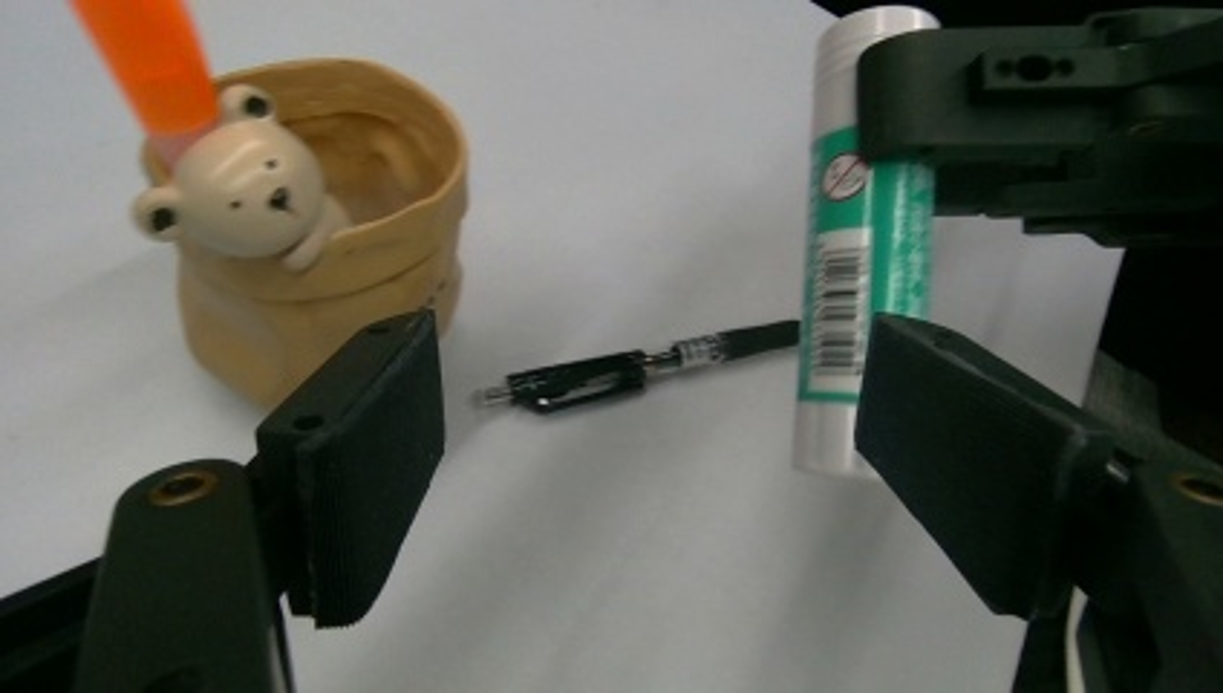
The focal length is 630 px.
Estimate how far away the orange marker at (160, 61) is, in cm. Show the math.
Real size: about 1.8 cm
Edge pixels: (118, 86), (198, 39)
Size in pixels = sqrt((198 - 118)^2 + (86 - 39)^2) = 93 px
Depth = focal length * real size / size in pixels = 630 * 1.8 / 93 = 12.2 cm
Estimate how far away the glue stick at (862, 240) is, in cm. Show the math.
Real size: about 2.3 cm
Edge pixels: (809, 237), (927, 244)
Size in pixels = sqrt((927 - 809)^2 + (244 - 237)^2) = 118 px
Depth = focal length * real size / size in pixels = 630 * 2.3 / 118 = 12.3 cm
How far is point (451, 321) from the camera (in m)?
0.23
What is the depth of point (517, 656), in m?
0.18
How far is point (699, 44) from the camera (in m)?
0.38
